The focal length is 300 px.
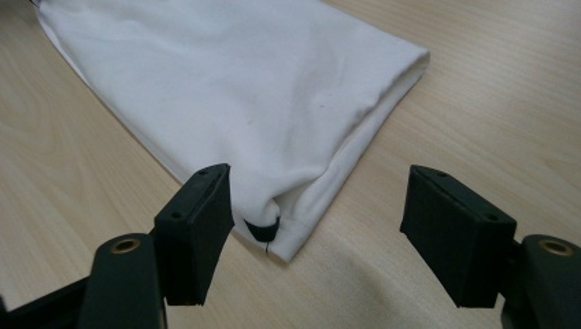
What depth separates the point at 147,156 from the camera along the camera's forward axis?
0.181 meters

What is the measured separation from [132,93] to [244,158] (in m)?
0.098

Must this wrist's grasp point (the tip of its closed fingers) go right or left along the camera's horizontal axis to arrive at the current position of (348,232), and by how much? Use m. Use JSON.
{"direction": "right", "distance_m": 0.020}

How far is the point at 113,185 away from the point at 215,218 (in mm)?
120

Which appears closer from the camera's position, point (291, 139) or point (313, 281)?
point (313, 281)

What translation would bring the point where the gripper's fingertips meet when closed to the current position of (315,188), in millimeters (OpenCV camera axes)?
(5, 6, 46)

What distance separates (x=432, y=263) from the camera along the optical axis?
83 millimetres

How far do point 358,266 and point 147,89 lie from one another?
17.7 cm

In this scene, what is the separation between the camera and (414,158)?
17.0cm

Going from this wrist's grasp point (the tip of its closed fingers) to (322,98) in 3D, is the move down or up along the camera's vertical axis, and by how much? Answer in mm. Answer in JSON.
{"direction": "up", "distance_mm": 50}

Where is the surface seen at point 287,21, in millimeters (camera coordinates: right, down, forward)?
(-2, -112, 232)

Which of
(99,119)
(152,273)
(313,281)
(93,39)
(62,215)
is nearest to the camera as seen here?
(152,273)

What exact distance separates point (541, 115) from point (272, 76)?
172 millimetres

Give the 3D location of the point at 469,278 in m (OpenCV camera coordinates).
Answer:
(0.042, 0.027, 0.070)

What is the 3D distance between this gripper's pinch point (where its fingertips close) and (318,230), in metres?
0.046

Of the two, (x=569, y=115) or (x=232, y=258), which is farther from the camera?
(x=569, y=115)

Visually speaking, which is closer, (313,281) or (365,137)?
(313,281)

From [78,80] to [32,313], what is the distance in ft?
0.742

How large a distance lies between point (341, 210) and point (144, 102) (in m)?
0.148

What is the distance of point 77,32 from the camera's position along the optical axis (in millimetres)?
249

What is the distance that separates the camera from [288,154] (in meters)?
0.171

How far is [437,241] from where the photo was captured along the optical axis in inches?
3.18

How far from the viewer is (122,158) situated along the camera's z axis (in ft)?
0.594

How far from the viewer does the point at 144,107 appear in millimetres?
196

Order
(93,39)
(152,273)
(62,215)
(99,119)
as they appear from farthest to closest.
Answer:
(93,39)
(99,119)
(62,215)
(152,273)

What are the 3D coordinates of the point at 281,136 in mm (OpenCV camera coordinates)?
(-5, -17, 179)

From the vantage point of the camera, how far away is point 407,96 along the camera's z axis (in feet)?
0.644
